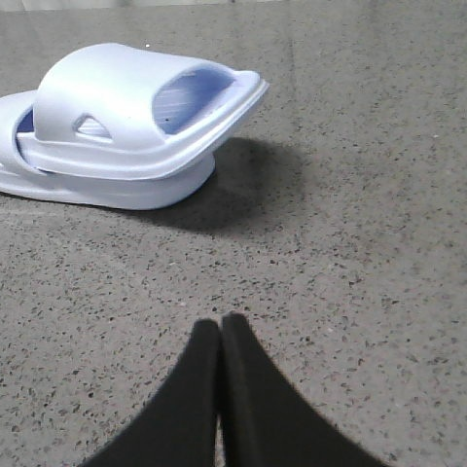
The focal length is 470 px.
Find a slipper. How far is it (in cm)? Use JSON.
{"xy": [122, 126], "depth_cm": 25.0}
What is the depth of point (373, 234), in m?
0.267
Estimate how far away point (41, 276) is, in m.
0.296
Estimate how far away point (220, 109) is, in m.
0.237
